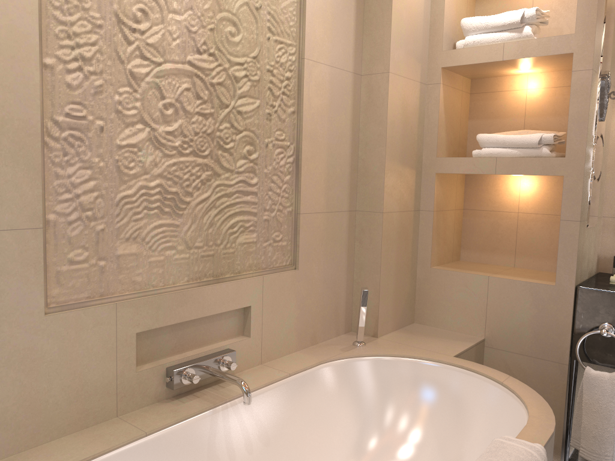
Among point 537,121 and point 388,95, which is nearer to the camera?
point 388,95

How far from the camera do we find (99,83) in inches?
60.3

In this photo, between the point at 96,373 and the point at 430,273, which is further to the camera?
the point at 430,273

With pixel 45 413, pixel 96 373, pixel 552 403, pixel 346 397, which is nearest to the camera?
pixel 45 413

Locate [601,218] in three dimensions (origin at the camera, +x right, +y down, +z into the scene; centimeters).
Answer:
(146, -6, 265)

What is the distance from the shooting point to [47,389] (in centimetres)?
147

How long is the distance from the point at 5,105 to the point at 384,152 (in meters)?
1.59

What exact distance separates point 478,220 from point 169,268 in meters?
1.85

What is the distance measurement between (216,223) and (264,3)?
0.86 meters

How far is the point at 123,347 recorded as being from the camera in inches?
64.6

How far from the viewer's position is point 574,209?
231 centimetres

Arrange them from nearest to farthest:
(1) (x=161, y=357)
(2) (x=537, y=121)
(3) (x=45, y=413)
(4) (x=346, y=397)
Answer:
1. (3) (x=45, y=413)
2. (1) (x=161, y=357)
3. (4) (x=346, y=397)
4. (2) (x=537, y=121)

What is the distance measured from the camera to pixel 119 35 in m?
1.57

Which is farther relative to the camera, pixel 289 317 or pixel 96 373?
pixel 289 317

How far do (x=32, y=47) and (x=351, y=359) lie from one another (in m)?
1.63

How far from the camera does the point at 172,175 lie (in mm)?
1761

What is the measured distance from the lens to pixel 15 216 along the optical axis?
1364mm

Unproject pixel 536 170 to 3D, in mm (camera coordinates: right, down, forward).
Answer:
(1029, -269, 2398)

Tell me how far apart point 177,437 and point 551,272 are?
201 cm

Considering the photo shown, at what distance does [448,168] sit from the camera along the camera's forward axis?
266 centimetres

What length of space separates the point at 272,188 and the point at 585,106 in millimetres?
1372

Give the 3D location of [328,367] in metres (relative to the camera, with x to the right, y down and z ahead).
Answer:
(0.09, 0.57, 2.21)

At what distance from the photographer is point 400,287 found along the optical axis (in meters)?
2.68
